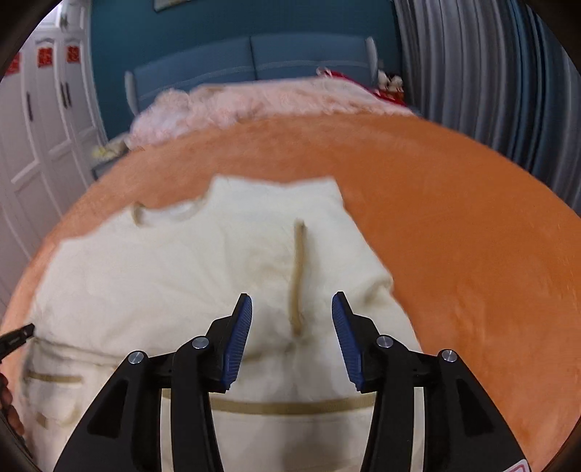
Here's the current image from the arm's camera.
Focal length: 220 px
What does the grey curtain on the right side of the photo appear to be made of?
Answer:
The curtain appears to be made of fabric.
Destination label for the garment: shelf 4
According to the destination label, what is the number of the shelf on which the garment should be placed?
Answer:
Shelf 4
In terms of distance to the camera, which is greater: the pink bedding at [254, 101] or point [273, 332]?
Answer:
The pink bedding at [254, 101]
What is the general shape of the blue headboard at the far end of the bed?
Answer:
The headboard is roughly rectangular.
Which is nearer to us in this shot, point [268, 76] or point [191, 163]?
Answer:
Point [191, 163]
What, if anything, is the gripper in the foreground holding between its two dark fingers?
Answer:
Nothing appears to be held.
